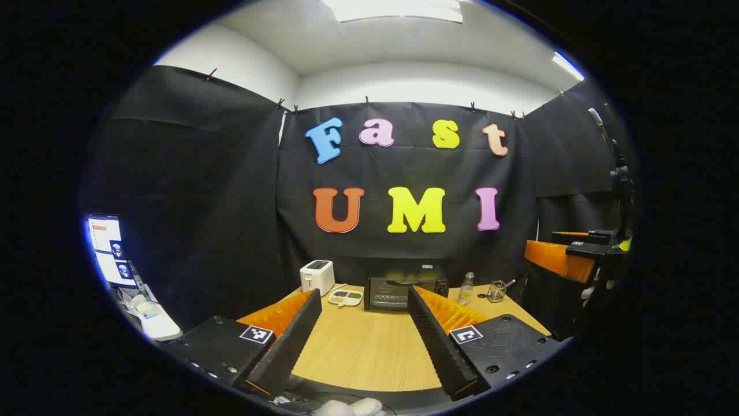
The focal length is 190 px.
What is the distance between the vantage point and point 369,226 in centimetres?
103.4

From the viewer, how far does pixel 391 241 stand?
100.6cm

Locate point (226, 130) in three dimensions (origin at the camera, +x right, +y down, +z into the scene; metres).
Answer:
(-0.737, -0.484, 0.654)

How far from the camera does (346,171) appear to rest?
3.501ft

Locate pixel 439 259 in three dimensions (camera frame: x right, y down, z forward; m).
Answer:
(0.394, 0.296, 0.945)

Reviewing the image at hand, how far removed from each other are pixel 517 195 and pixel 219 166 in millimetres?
1656

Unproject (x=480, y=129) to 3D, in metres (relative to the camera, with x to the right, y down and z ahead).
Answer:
(0.767, -0.648, 0.976)

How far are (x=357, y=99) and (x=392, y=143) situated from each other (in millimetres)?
532

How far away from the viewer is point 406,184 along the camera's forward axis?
3.429 ft

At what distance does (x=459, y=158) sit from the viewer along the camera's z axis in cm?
101.0

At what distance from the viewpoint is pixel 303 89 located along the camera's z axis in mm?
1248

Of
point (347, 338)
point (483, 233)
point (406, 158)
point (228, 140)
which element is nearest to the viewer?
point (347, 338)

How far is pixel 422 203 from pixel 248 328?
1.029 meters

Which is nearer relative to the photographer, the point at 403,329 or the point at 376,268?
the point at 403,329

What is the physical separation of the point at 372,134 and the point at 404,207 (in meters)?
0.556

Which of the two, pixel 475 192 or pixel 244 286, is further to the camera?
pixel 475 192

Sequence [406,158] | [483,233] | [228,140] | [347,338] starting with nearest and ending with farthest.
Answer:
[347,338]
[228,140]
[483,233]
[406,158]

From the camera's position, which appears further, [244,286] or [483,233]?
[483,233]

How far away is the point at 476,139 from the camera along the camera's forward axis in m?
0.981

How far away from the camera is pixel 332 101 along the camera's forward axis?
115.6cm

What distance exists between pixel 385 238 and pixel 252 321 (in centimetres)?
95.6

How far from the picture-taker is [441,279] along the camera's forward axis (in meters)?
0.594

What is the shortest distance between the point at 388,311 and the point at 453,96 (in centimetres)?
166.7
